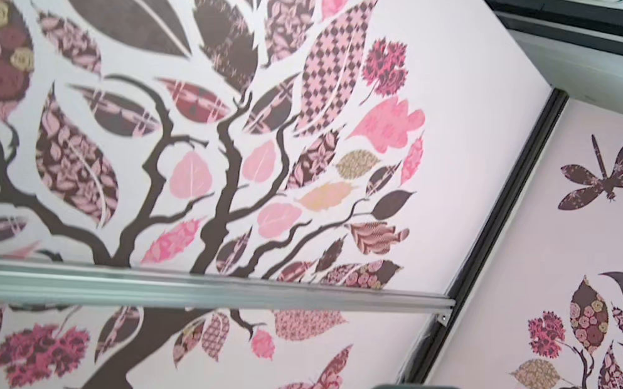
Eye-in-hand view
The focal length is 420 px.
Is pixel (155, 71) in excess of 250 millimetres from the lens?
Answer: Yes
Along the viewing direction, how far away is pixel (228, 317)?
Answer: 67.6 centimetres
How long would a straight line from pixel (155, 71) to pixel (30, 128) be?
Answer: 11.6 centimetres
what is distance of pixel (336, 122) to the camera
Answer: 61.2 centimetres
